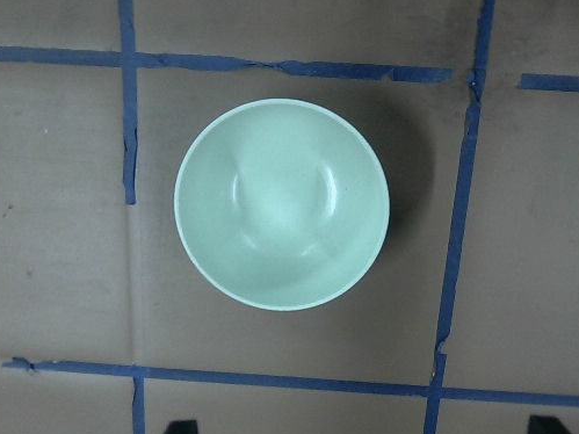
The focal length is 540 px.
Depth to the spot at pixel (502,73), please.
It's about 353 millimeters away.
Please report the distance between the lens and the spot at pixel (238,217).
385 millimeters from the camera.
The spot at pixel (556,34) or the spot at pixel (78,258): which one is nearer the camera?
That's the spot at pixel (556,34).
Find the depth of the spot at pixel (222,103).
Somewhere near 379 millimeters.
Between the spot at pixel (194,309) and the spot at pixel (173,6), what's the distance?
218 millimeters
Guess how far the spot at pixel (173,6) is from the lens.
I'd estimate 366 millimeters.
